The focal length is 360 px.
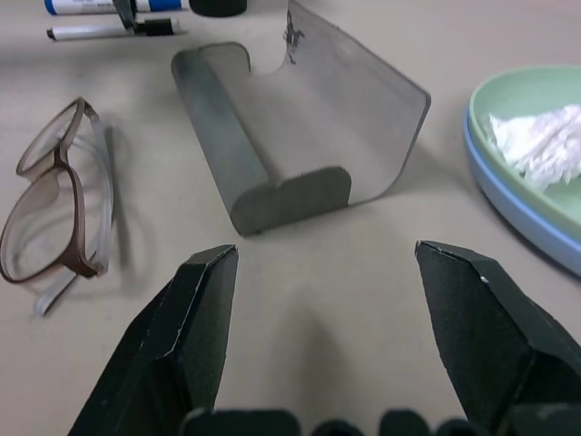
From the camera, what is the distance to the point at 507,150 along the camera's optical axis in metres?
0.173

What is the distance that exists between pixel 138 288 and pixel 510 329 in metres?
0.128

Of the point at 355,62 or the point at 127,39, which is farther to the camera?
the point at 127,39

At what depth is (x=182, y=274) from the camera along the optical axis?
76mm

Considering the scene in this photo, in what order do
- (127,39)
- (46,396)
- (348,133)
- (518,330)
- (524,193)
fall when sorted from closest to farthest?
(518,330) < (46,396) < (524,193) < (348,133) < (127,39)

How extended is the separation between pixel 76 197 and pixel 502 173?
0.591 ft

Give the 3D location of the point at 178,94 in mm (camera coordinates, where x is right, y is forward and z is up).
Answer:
(-75, 250, 87)

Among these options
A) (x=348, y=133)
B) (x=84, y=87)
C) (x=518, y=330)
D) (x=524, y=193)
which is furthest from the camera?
(x=84, y=87)

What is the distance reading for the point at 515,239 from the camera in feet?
0.542

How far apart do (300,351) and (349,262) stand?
0.045 m

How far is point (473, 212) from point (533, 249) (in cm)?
3.0

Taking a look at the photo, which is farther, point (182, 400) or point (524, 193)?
point (524, 193)

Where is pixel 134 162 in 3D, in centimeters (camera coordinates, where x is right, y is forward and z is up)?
(-8.3, 19.7, 3.1)

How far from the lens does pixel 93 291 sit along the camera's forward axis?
14.2cm

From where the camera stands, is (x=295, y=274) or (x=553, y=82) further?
(x=553, y=82)

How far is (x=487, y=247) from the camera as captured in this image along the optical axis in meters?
0.161

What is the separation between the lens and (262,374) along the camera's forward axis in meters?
0.122

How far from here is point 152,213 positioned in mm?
171

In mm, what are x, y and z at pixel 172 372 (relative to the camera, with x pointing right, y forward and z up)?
(-19, 61, -26)

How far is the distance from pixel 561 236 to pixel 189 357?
146 millimetres

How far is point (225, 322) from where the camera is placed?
0.090 metres

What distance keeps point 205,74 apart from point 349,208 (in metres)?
0.117

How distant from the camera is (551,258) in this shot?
157 mm
